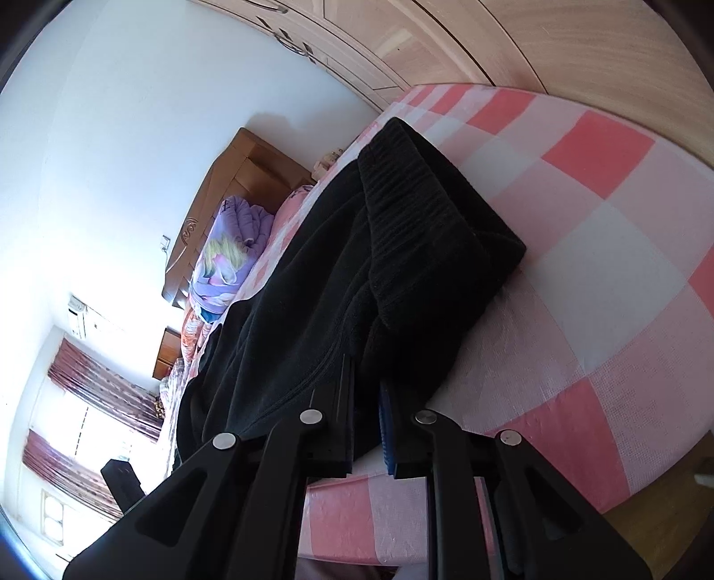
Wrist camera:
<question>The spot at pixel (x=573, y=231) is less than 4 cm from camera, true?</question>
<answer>No.</answer>
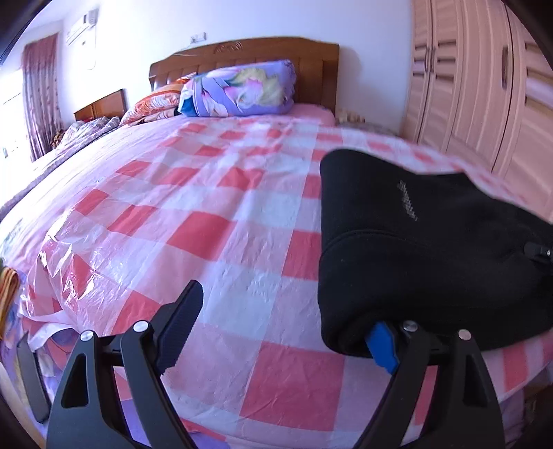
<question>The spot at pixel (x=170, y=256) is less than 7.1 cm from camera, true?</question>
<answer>No.</answer>
